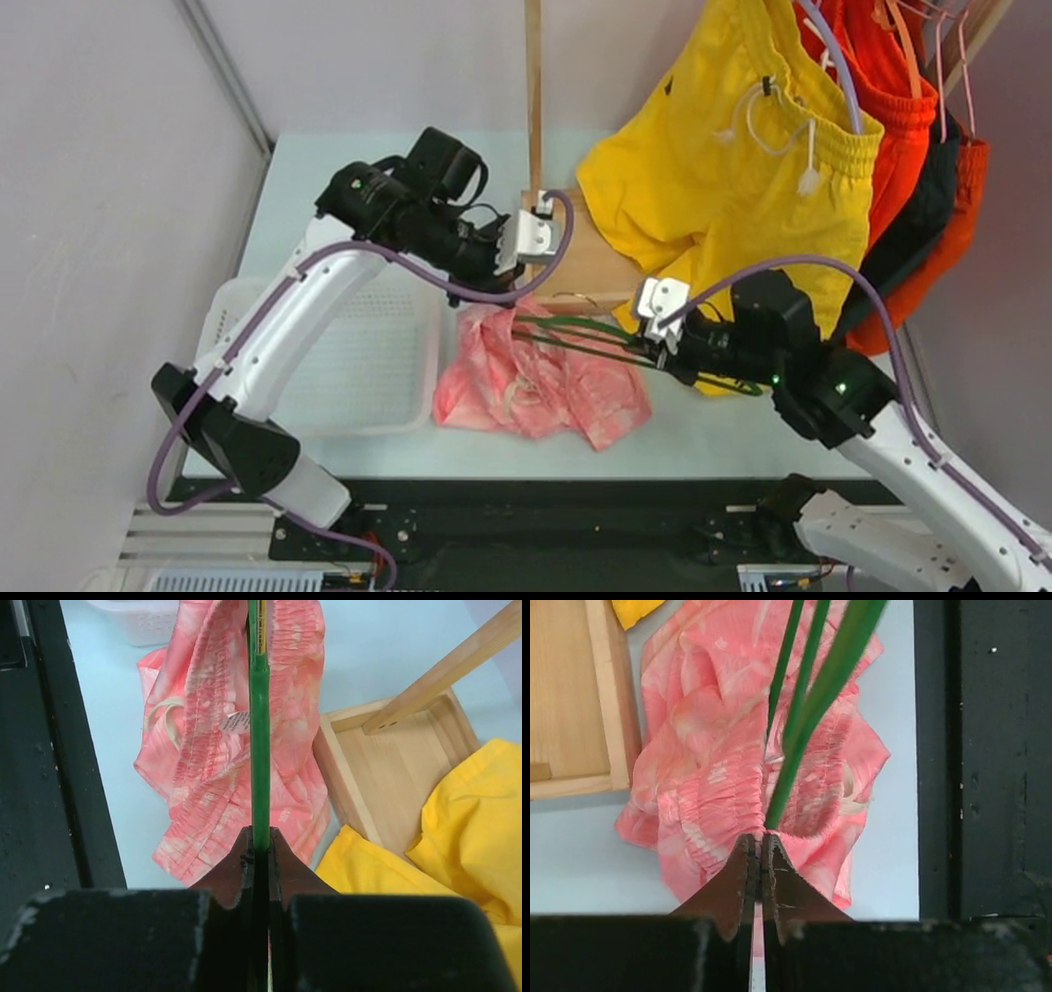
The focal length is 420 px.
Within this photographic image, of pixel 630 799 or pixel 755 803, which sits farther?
pixel 630 799

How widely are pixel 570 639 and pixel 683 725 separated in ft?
0.670

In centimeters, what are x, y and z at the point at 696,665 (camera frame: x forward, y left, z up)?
(32.3, 7.5, 10.3)

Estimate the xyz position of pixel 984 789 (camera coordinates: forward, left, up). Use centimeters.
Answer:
(41.2, -18.7, 0.6)

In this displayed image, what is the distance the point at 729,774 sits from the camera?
163mm

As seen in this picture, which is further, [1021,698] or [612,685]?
[1021,698]

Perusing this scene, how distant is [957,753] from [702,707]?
0.855ft

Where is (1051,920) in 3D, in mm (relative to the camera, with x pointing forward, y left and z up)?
(426, -259, -124)

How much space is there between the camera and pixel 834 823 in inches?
11.24

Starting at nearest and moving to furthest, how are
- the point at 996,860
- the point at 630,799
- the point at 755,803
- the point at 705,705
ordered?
the point at 755,803 → the point at 705,705 → the point at 630,799 → the point at 996,860

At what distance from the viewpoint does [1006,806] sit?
414 millimetres

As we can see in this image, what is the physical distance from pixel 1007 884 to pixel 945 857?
6.5cm

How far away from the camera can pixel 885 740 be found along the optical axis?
0.406 meters

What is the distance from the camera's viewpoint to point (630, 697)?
37.2cm

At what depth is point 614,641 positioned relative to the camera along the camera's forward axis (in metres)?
0.348

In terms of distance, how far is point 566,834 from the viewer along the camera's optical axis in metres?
0.403

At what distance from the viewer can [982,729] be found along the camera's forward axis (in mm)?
406

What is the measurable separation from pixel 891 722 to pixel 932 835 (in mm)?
120

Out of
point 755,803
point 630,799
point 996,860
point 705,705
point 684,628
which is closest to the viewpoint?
point 755,803

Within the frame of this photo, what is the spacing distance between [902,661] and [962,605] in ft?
0.237

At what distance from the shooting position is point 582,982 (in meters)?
0.031

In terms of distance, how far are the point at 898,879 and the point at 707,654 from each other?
0.920ft

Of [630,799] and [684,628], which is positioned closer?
[684,628]
